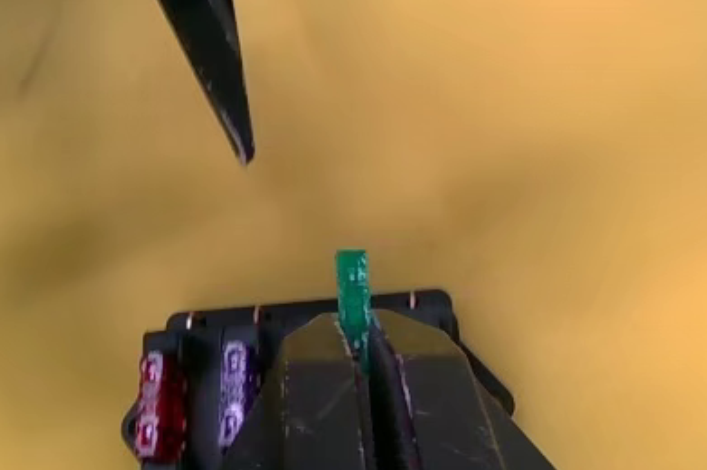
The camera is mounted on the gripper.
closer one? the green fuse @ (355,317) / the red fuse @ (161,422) The green fuse
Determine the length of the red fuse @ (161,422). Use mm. 21mm
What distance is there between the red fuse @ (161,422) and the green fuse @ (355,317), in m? 0.063m
